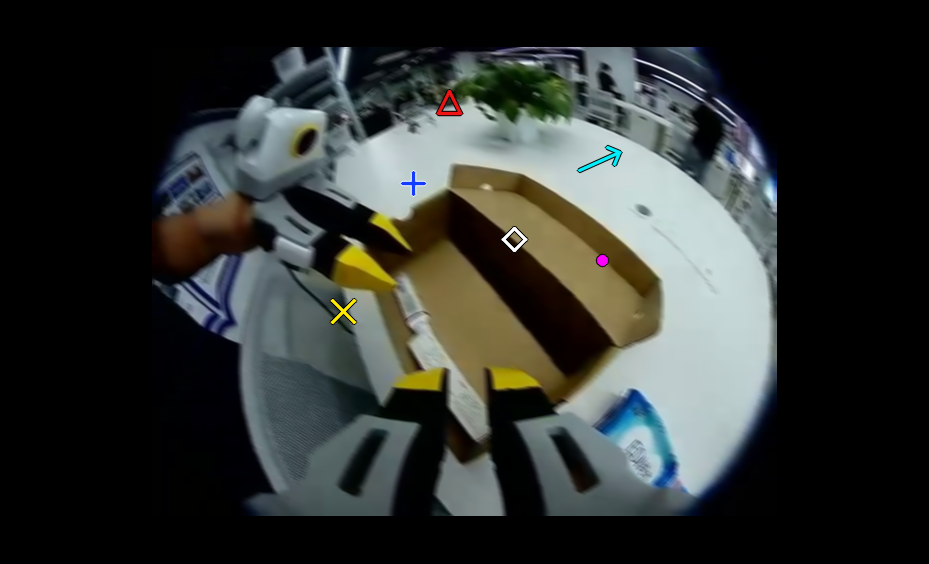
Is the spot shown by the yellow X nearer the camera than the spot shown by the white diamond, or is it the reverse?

the spot shown by the white diamond

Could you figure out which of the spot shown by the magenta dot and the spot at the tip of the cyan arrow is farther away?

the spot at the tip of the cyan arrow

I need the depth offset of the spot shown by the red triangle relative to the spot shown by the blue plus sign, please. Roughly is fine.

322 cm

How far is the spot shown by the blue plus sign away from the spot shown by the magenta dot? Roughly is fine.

49 cm

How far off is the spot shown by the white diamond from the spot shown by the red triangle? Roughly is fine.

562 cm

